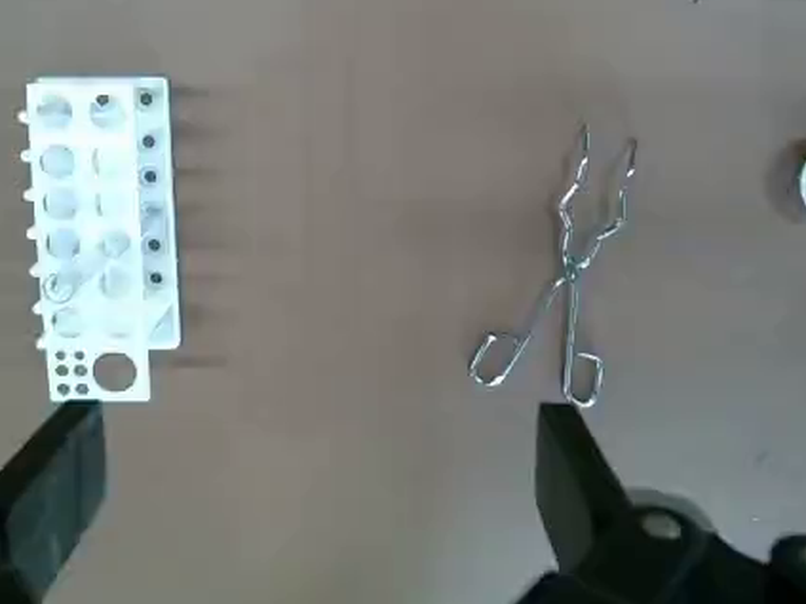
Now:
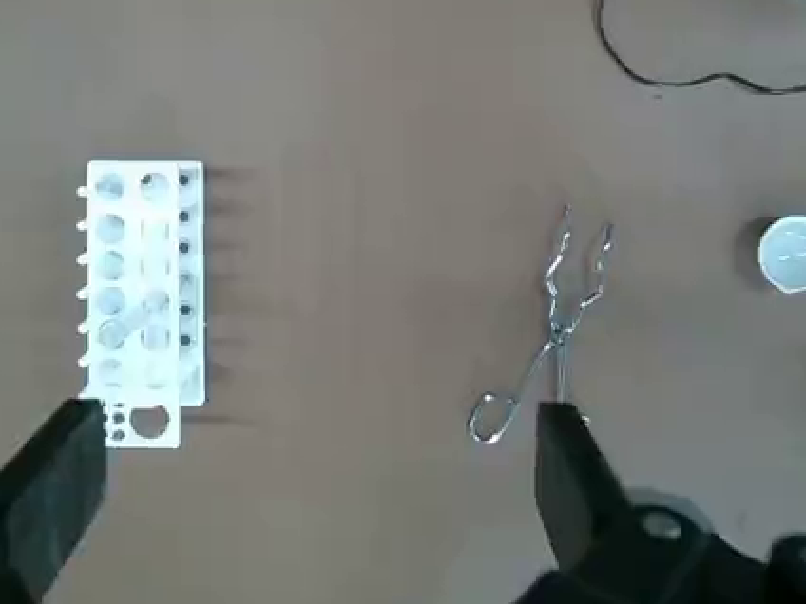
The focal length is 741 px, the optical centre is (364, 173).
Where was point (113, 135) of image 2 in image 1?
[60, 48]
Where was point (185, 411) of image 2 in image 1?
[155, 356]
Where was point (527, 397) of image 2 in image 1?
[535, 338]
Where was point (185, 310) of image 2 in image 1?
[154, 246]
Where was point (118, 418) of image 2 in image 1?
[80, 371]
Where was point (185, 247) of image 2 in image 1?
[152, 176]
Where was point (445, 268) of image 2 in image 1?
[446, 198]
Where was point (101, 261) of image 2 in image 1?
[49, 197]
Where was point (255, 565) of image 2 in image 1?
[240, 510]
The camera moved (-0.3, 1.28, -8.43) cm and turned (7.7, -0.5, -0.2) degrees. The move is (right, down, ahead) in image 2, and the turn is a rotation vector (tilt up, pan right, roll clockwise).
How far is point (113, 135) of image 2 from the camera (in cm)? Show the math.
Match in image 1: (60, 48)
Lens distortion: small
With the camera's turn undone = (60, 48) rotated by (-7.7, 0.5, 0.2) degrees = (72, 148)
Disparity in x = 72 - 113 = -41 px
Pixels from centre = 72 - 364 = -292 px
Depth = (focal length * move right - pixels from centre * move ahead) / disparity = (741 * (-0.3) - (-292) * (-8.43)) / (-41) = (-222.3 - 2461.56) / (-41) = -2683.86 / (-41) = 65.5 cm
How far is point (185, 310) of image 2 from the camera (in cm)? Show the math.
Match in image 1: (154, 246)
Lens distortion: small
With the camera's turn undone = (154, 246) rotated by (-7.7, 0.5, 0.2) degrees = (156, 347)
Disparity in y = 347 - 310 = 37 px
Pixels from centre = 347 - 173 = 174 px
Depth = (focal length * move down - pixels from centre * move ahead) / disparity = (741 * 1.28 - 174 * (-8.43)) / 37 = (948.48 - (-1466.82)) / 37 = 2415.3 / 37 = 65.3 cm
